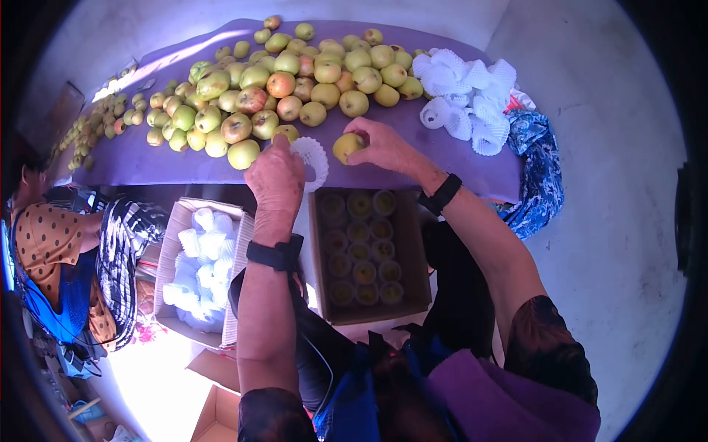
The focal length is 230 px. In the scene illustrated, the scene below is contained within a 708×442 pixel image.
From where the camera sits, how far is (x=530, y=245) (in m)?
0.565

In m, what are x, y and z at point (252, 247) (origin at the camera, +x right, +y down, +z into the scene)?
(-0.124, 0.037, 0.276)

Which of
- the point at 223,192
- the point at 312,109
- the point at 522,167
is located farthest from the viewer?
the point at 223,192

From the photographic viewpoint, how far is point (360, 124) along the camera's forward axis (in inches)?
13.94

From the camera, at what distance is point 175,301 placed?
1.623ft

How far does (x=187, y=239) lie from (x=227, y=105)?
43.6cm

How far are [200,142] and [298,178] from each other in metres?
0.310

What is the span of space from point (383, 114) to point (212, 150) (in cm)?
39.7

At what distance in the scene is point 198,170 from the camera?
0.425 meters

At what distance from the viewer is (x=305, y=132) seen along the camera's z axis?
0.467 metres

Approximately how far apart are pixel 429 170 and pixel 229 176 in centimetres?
38.2

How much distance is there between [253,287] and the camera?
0.260 meters

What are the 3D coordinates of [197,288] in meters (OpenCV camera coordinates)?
(-0.458, 0.212, 0.560)

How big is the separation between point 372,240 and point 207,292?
58.0cm

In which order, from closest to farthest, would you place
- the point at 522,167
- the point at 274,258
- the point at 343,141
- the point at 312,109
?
the point at 274,258 → the point at 343,141 → the point at 312,109 → the point at 522,167

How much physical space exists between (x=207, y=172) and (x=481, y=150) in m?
0.645

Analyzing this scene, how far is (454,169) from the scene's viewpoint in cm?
45.1

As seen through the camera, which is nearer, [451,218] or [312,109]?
[451,218]

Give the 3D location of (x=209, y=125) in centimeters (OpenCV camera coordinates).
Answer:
(-29.0, -19.8, 38.5)

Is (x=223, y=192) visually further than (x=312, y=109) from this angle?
Yes

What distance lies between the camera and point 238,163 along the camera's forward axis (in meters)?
0.389

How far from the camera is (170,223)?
1.853 feet

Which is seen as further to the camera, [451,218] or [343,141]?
[343,141]
